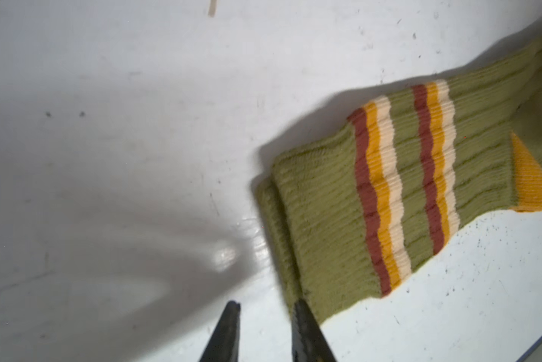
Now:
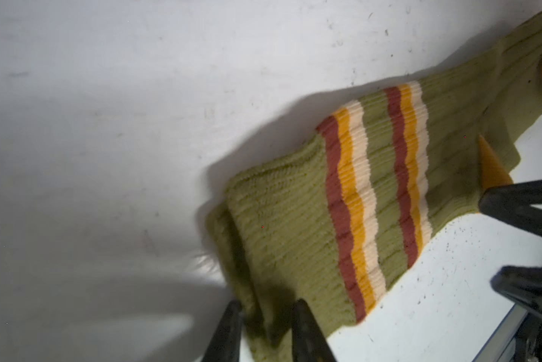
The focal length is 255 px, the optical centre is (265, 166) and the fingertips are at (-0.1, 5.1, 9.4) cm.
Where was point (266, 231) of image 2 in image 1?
[304, 201]
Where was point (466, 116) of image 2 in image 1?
[496, 114]
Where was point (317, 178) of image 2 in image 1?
[347, 160]
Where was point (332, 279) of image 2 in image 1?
[359, 251]
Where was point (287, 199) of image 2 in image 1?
[322, 175]
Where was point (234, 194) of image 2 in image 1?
[278, 168]
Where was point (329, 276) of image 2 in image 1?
[357, 248]
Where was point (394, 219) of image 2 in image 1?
[420, 205]
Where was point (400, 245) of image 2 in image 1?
[426, 230]
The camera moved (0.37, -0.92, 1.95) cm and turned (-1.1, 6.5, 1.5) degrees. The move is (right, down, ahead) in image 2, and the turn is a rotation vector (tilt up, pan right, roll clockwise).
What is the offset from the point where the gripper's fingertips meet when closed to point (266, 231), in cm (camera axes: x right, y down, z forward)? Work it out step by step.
Match in image 1: (304, 201)
Lens distortion: small
With the camera's turn undone = (304, 201) rotated by (1.1, -6.5, -1.5) degrees = (276, 195)
Parallax in y = 195 - 231 = -36 px
Pixels from centre = 195 - 166 = 29 px
Depth = (focal length · move down - pixels from centre · move ahead) / parallax = (255 · (-0.92) - 29 · 1.95) / (-36) = (-234.6 - 56.55) / (-36) = -291.15 / (-36) = 8.1 cm
Right of the camera ≈ 0.0 cm
Down from the camera ≈ 1.9 cm
From the fingertips = (right, down, depth) - fingertips = (0.0, 1.9, 8.1) - (-0.1, 5.1, 9.4) = (0.1, -3.2, -1.3) cm
If I closed now, would that point be between the fingertips? no
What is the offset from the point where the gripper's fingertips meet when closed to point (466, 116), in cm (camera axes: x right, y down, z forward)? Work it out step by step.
Match in image 1: (496, 114)
Lens distortion: small
With the camera's turn undone = (496, 114) rotated by (1.1, -6.5, -1.5) degrees = (448, 108)
Parallax in x = 448 - 466 = -18 px
Pixels from centre = 448 - 265 = 183 px
Depth = (focal length · move right - pixels from centre · move ahead) / parallax = (255 · 0.37 - 183 · 1.95) / (-18) = (94.35 - 356.85) / (-18) = -262.5 / (-18) = 14.6 cm
Right of the camera ≈ 11.5 cm
Down from the camera ≈ -2.6 cm
From the fingertips = (right, down, depth) - fingertips = (11.5, -2.6, 14.6) - (-0.1, 5.1, 9.4) = (11.6, -7.7, 5.2) cm
If I closed now, would that point be between the fingertips? no
